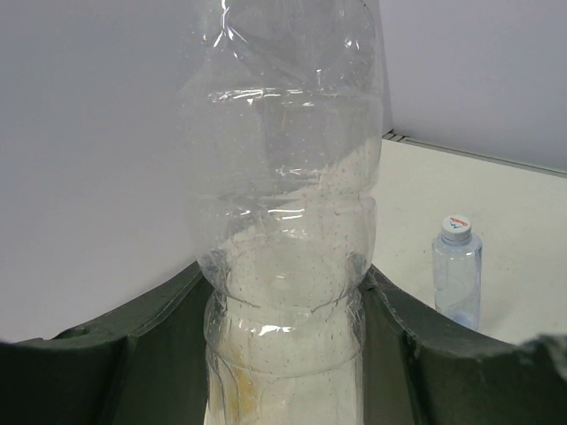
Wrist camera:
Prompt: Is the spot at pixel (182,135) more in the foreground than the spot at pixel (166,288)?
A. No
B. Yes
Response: A. No

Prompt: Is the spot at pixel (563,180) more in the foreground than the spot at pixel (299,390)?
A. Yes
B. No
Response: B. No

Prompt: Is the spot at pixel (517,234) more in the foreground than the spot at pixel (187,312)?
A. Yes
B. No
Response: B. No

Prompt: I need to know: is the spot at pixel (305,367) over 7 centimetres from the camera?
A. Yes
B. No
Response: A. Yes

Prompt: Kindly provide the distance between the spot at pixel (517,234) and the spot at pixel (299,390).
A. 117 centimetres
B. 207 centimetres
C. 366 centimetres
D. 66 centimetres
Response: D. 66 centimetres

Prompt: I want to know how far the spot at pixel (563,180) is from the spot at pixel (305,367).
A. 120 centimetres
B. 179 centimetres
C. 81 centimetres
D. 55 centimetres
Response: C. 81 centimetres

